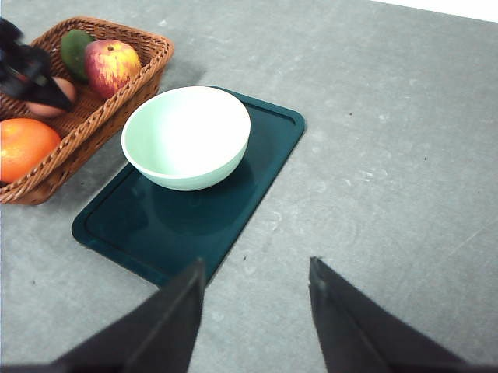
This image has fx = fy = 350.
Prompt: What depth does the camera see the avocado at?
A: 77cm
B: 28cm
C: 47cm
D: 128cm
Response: C: 47cm

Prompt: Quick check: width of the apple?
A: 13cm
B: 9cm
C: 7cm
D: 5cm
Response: C: 7cm

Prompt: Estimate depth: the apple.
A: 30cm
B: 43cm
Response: B: 43cm

